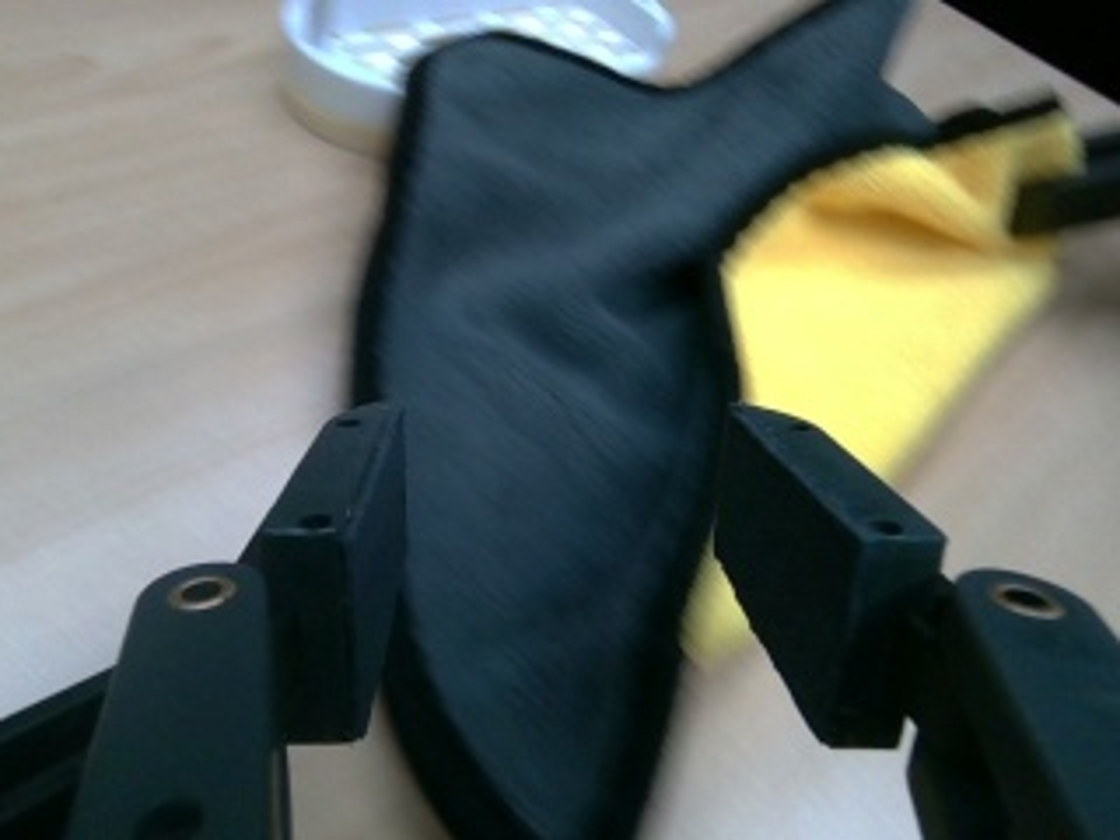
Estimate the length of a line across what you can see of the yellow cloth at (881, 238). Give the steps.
True size ≈ 9.2 cm
Opposite edges: (809, 176), (1004, 342)
Size in the image = √((1004 − 809)² + (342 − 176)²) = 256 px
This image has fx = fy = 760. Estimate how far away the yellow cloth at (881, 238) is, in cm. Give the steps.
Depth = focal length × true size / size in the image = 760 × 9.2 / 256 = 27.3 cm
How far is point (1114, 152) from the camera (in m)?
0.27
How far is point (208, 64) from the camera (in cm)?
26.5
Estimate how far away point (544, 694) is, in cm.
15.3
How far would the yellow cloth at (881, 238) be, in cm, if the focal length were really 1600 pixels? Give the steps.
Depth = focal length × true size / size in the image = 1600 × 9.2 / 256 = 57.5 cm
